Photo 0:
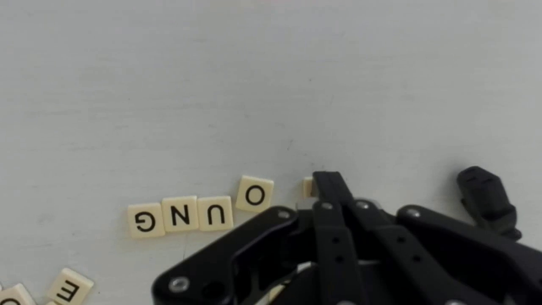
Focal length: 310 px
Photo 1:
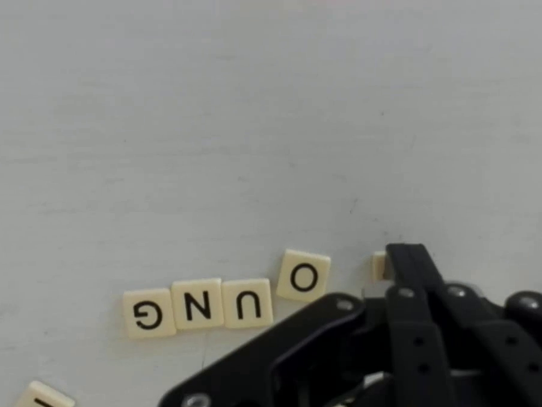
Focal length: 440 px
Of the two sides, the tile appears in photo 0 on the left.
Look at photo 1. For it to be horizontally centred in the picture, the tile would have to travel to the right.
